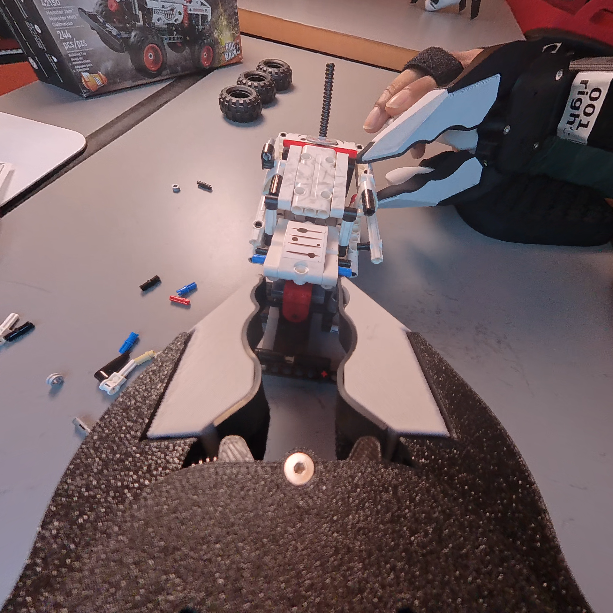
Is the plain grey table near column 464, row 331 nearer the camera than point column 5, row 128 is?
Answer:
Yes
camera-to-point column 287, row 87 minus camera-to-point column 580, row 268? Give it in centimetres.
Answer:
14.6 centimeters
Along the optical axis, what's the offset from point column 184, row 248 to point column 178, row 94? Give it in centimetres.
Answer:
14.3 centimeters
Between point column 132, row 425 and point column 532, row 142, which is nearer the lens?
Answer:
Point column 132, row 425
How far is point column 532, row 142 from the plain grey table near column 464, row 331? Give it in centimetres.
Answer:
15.7 centimeters
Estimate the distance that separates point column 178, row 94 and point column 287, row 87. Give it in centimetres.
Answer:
16.6 centimeters
